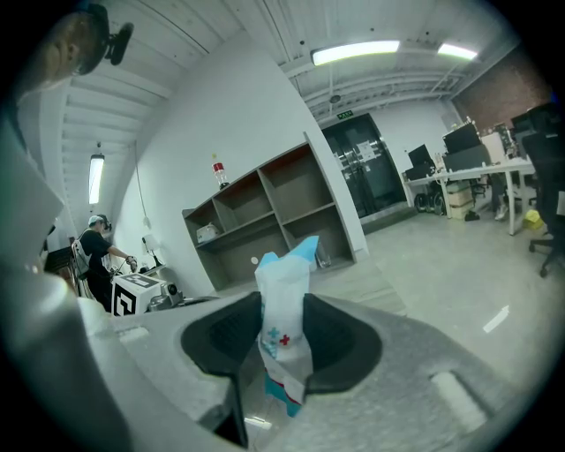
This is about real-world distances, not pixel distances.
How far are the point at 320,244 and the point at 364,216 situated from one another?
2.909m

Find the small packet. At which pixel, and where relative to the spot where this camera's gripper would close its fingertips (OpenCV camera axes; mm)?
(284,310), offset (7, 11, -15)

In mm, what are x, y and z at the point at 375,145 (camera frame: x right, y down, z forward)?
(2181, -1949, 2532)

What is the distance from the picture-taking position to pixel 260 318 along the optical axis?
3.67 inches

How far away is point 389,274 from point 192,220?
6.393 ft

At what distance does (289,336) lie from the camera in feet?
0.290

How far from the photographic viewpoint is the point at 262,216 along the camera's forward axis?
0.605 meters

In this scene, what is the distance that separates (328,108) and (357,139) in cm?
103.8

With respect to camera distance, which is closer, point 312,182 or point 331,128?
point 312,182

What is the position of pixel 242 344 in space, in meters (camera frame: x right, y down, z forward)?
(-0.028, 0.079, 0.069)

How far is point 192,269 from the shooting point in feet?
3.297

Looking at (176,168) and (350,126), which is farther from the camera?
(350,126)

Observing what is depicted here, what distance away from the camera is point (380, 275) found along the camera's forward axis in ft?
1.240

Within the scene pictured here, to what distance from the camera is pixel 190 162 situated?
2.681 ft

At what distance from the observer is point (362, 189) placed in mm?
2834

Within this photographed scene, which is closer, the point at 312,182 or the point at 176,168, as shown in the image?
the point at 312,182

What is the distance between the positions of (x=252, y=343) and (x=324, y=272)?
1.798 feet

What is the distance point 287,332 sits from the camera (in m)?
0.089
